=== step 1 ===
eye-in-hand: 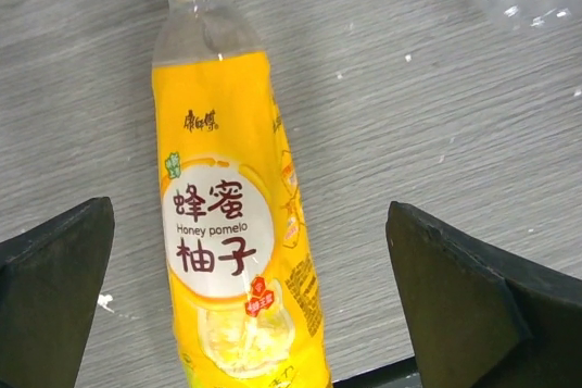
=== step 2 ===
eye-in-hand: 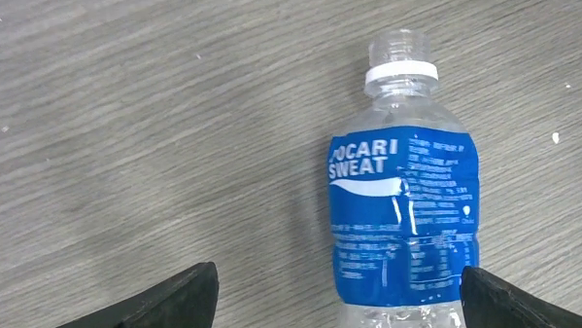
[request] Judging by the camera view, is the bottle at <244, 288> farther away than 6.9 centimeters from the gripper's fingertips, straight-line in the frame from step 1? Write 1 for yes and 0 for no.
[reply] 0
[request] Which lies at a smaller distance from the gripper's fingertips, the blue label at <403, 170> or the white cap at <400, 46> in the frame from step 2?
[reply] The blue label
